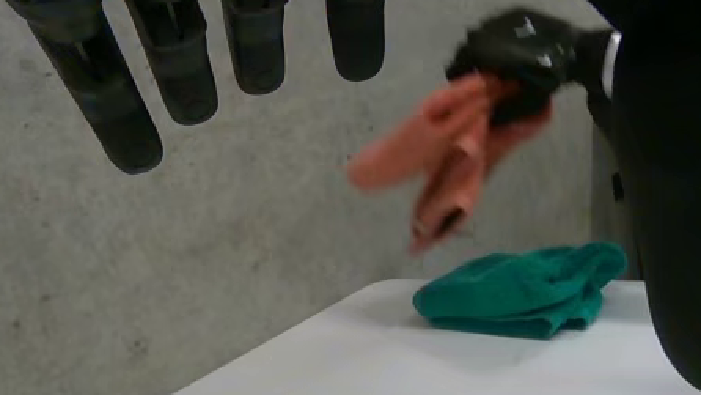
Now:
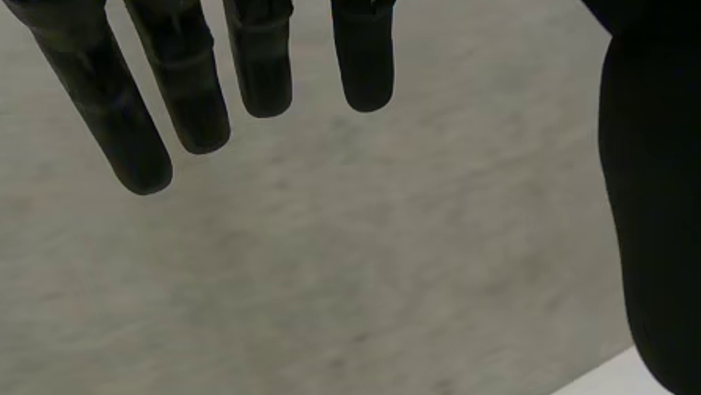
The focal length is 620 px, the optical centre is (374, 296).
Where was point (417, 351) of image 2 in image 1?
[111, 312]
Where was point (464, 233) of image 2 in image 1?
[169, 194]
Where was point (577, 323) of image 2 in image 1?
[279, 284]
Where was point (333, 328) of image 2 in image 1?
[14, 287]
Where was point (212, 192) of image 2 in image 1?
out of view
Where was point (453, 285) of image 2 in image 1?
[154, 246]
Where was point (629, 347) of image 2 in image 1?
[326, 306]
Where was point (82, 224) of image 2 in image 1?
out of view
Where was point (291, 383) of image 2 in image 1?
out of view
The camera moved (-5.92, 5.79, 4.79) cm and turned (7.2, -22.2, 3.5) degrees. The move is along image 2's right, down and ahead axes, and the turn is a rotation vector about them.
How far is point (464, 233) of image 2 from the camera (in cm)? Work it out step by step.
Match in image 1: (169, 194)
Lens distortion: small
With the camera's turn undone = (169, 194) rotated by (-7.2, 22.2, -3.5) degrees = (414, 281)
Shift in x = 414 - 464 = -50 px
Pixels from centre = 414 - 374 = 40 px
Depth = (focal length * move right - pixels from centre * move ahead) / shift = (620 * (-5.92) - 40 * 4.79) / (-50) = (-3670.4 - 191.6) / (-50) = -3862 / (-50) = 77.2 cm
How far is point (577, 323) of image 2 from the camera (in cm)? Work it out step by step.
Match in image 1: (279, 284)
Lens distortion: small
With the camera's turn undone = (279, 284) rotated by (-7.2, 22.2, -3.5) degrees = (525, 362)
Shift in x = 525 - 577 = -52 px
Pixels from centre = 525 - 374 = 151 px
Depth = (focal length * move right - pixels from centre * move ahead) / shift = (620 * (-5.92) - 151 * 4.79) / (-52) = (-3670.4 - 723.29) / (-52) = -4393.69 / (-52) = 84.5 cm
